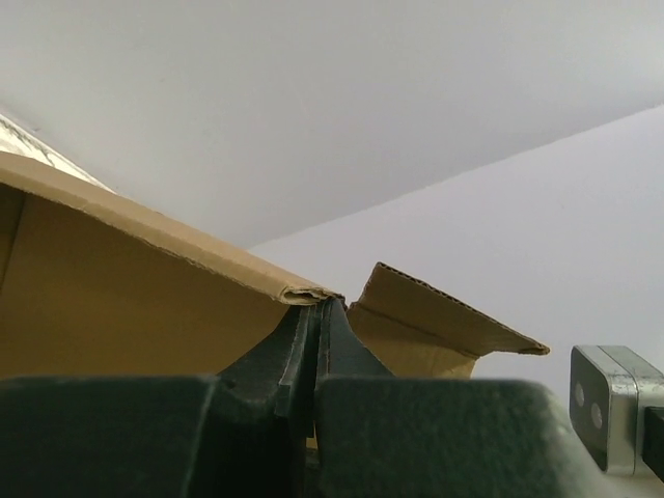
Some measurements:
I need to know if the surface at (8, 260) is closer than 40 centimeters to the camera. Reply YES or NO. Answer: YES
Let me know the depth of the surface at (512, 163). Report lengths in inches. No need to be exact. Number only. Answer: 29
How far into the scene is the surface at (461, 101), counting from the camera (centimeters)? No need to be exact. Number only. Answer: 58
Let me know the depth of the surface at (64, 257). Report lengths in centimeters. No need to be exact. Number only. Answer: 19
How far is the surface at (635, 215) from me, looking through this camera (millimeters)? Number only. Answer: 636
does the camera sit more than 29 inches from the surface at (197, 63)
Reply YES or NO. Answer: NO
